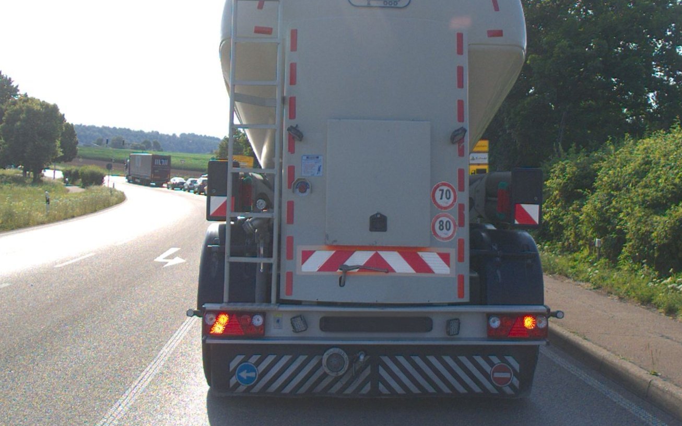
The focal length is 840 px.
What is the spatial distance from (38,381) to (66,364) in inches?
23.7

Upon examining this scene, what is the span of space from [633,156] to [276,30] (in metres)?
11.4

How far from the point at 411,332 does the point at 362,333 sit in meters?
0.34

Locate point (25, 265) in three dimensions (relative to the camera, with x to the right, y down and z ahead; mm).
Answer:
(-5836, 931, 15654)

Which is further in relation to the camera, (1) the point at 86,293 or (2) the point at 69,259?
(2) the point at 69,259

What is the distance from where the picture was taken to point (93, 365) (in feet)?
23.8

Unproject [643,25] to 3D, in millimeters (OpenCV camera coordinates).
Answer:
(8790, -5199, 24395)

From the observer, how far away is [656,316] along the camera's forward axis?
33.0 ft

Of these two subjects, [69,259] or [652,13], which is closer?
[69,259]

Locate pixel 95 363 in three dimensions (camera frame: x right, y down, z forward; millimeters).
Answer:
(-2137, 1249, 7378)

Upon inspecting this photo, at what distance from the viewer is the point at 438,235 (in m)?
5.98

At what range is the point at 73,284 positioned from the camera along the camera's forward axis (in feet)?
42.7

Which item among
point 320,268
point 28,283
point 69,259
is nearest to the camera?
point 320,268

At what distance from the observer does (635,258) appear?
13127 mm

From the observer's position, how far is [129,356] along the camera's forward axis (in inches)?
302

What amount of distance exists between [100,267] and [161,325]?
273 inches

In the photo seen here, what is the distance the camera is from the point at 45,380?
6.71 metres

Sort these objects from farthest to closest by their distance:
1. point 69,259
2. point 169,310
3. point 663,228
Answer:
point 69,259 → point 663,228 → point 169,310

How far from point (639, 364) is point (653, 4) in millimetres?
19654

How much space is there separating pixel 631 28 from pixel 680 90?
2625 millimetres

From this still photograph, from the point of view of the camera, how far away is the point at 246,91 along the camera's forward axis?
661 cm

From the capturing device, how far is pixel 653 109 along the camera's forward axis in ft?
95.6

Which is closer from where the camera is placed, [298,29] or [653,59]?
[298,29]
